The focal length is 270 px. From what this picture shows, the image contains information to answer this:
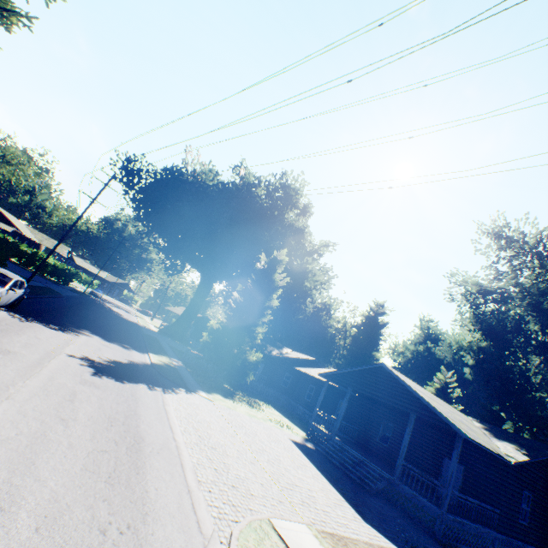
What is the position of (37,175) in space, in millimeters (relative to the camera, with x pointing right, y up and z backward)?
(-64535, 26724, -74688)

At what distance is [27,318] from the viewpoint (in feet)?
45.1

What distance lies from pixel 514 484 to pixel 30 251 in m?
59.8

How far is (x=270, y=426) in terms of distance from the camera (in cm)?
1744

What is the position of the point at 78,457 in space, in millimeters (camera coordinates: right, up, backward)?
(-3913, -3674, -5480)

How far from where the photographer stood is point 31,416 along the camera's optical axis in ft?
19.8

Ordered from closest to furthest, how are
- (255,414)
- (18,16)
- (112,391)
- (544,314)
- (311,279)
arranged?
(112,391) < (18,16) < (255,414) < (544,314) < (311,279)

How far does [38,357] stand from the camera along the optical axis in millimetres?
9508

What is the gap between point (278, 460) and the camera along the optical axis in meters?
11.7

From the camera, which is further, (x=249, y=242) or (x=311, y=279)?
(x=311, y=279)

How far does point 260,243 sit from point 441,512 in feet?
112

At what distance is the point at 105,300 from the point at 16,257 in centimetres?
1877

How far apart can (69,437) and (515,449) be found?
22.1 metres

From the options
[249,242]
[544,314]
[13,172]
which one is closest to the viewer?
[544,314]

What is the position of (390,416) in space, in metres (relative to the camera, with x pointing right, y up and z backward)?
(9.12, -11.20, -21.53)

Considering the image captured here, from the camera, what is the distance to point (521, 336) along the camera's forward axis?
24750 mm

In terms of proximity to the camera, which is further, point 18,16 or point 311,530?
point 18,16

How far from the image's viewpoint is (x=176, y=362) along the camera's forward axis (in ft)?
76.6

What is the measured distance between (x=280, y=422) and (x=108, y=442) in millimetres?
16674

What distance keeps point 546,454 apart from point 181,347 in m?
39.2

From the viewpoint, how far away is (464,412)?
56031 mm

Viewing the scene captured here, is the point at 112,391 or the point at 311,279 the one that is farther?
the point at 311,279

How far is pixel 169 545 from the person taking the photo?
4504 mm
